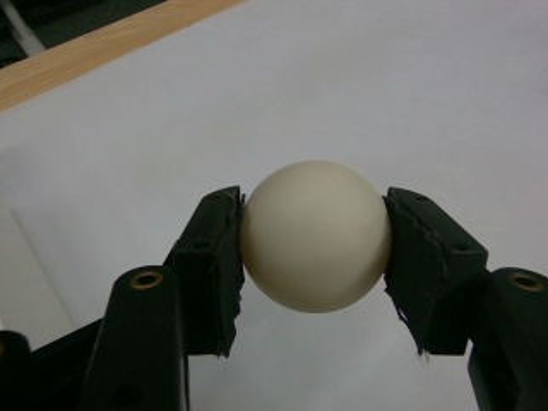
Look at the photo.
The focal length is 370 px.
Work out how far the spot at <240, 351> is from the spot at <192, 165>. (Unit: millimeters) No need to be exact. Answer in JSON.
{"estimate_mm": 140}
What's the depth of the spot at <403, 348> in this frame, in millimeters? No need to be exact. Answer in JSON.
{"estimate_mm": 201}
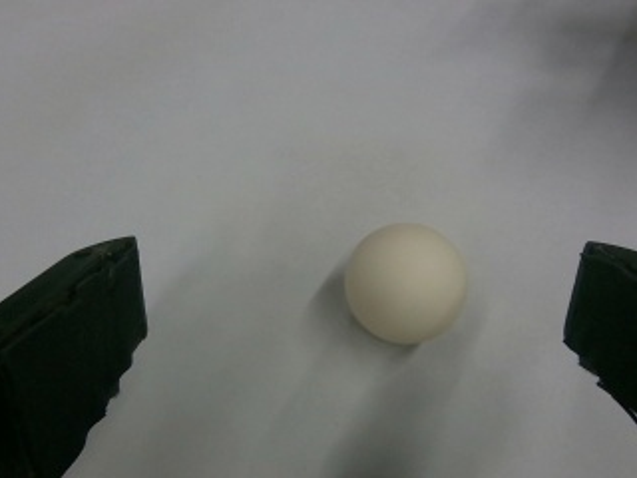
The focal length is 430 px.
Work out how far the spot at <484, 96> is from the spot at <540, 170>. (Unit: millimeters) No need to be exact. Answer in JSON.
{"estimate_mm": 55}
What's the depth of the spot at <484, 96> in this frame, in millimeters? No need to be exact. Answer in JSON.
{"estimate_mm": 231}
